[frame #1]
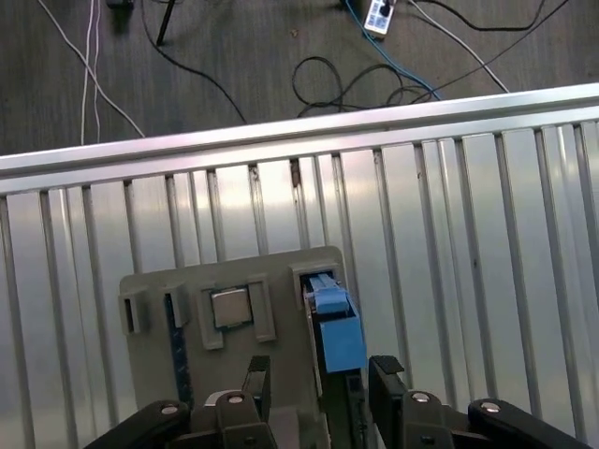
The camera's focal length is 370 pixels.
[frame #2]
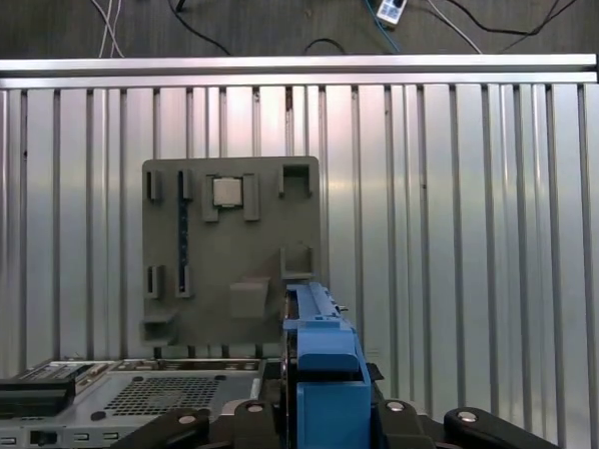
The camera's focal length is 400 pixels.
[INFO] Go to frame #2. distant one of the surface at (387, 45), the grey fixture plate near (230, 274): The surface at (387, 45)
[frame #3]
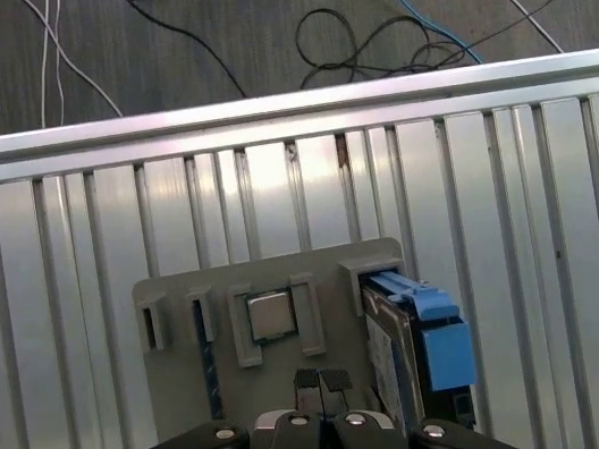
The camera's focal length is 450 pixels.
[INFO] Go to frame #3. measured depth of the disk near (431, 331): 194 mm
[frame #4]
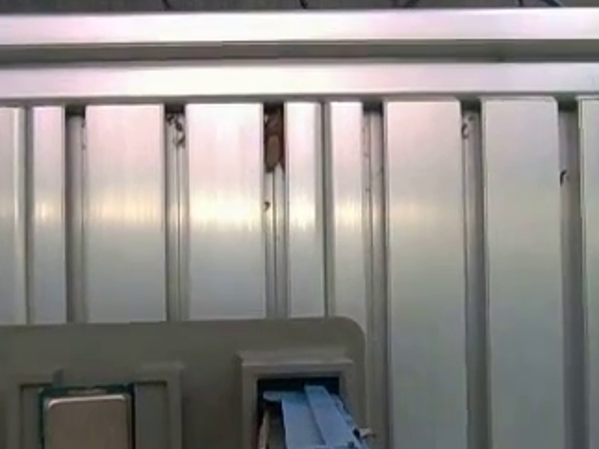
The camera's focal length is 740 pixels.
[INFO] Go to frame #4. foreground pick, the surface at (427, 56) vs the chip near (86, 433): The chip near (86, 433)
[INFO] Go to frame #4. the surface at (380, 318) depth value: 296 mm
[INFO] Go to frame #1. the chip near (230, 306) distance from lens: 332 mm
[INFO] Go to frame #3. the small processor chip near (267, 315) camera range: 332 mm
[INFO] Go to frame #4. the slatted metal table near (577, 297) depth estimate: 302 mm
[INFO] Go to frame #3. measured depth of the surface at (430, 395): 197 mm
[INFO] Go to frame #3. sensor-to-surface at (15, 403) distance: 343 mm
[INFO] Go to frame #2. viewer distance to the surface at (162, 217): 461 mm
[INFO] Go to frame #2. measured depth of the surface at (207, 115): 479 mm
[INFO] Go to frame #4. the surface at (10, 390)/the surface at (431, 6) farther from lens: The surface at (431, 6)
